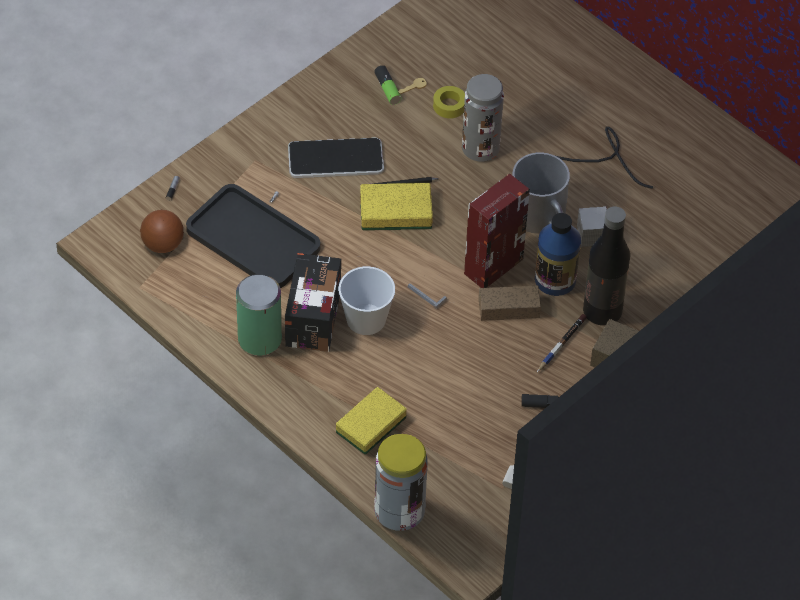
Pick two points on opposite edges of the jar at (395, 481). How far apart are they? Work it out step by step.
Real size ≈ 7.2 cm
Edge pixels: (375, 481), (426, 483)
Size in pixels = √((426 − 375)² + (483 − 481)²) = 51 px
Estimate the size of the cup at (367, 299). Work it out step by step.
Real size ≈ 10.1 cm
Edge pixels: (367, 267), (367, 334)
Size in pixels = 334 − 267 = 67 px
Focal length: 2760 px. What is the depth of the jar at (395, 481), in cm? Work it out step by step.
Distance = focal length × real size / size in pixels = 2760 × 7.2 / 51 = 389.6 cm
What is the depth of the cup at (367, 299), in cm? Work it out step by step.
Distance = focal length × real size / size in pixels = 2760 × 10.1 / 67 = 416.1 cm
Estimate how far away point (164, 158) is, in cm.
549.3
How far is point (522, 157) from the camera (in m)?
4.265
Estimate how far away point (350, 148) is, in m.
4.377
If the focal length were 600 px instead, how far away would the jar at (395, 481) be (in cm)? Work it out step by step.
Distance = focal length × real size / size in pixels = 600 × 7.2 / 51 = 84.7 cm
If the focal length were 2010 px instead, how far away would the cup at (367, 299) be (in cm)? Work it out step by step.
Distance = focal length × real size / size in pixels = 2010 × 10.1 / 67 = 303.0 cm
